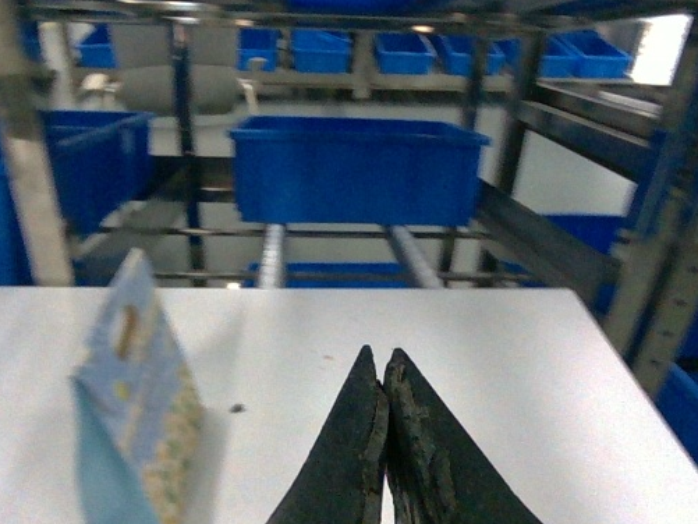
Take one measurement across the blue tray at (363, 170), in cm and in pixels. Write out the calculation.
Real size: about 43.0 cm
Opposite edges: (234, 168), (476, 172)
Size in pixels = sqrt((476 - 234)^2 + (172 - 168)^2) = 242 px
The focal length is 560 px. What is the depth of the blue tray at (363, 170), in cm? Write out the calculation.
Distance from the camera = focal length * real size / size in pixels = 560 * 43.0 / 242 = 99.5 cm
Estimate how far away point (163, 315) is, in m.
0.39
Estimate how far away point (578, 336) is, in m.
0.57
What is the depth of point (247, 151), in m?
0.97
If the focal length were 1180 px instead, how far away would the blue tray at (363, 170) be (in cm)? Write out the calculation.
Distance from the camera = focal length * real size / size in pixels = 1180 * 43.0 / 242 = 209.7 cm
